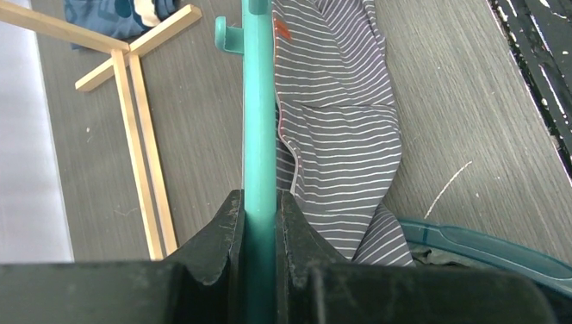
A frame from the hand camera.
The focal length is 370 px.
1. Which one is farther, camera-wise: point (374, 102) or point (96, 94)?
point (96, 94)
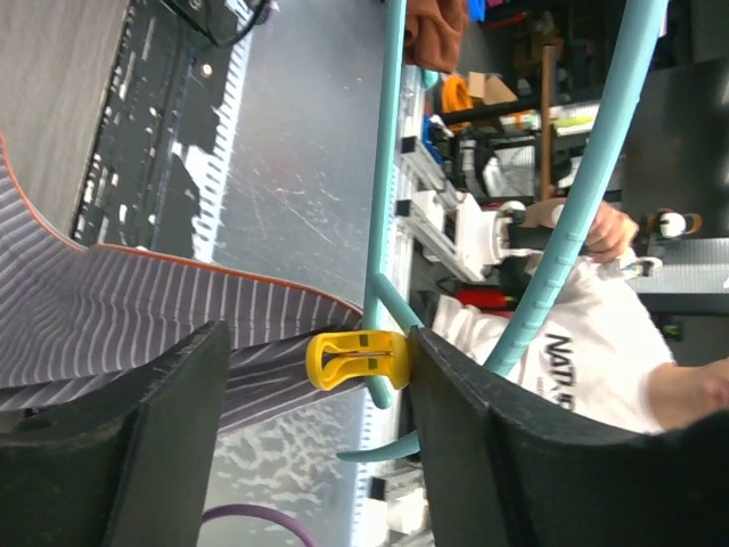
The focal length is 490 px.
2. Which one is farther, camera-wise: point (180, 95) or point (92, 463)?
point (180, 95)
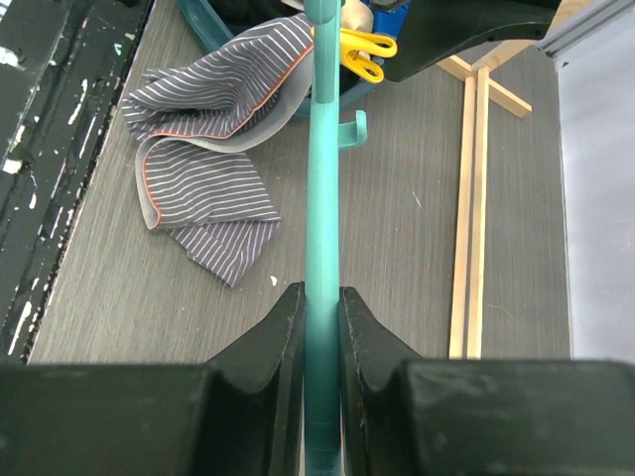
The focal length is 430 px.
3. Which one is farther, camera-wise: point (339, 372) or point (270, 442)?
point (339, 372)
